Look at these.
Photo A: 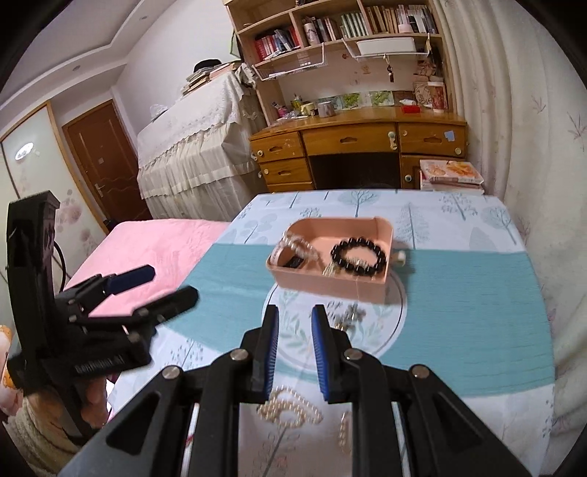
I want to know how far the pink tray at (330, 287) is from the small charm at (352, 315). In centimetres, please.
4.9
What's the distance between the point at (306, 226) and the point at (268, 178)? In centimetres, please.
106.7
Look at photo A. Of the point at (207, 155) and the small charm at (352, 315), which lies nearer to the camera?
small charm at (352, 315)
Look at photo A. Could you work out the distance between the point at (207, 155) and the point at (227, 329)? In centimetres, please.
133.1
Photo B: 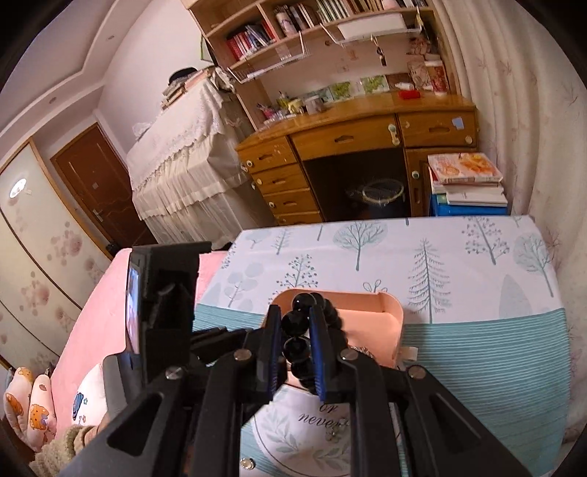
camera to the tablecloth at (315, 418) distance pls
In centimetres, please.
21.3
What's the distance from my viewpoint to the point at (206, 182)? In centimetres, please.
125.3
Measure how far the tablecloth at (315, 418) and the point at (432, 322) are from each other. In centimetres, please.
18.6
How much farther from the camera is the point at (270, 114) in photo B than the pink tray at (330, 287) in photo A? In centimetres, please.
94.7
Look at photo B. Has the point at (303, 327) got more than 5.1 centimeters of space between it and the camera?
Yes.
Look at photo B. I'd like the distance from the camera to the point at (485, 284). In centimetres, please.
22.5
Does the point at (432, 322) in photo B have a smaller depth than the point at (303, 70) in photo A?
Yes.
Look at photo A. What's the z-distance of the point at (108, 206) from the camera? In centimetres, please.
230.7
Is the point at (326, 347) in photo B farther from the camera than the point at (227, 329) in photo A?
No.
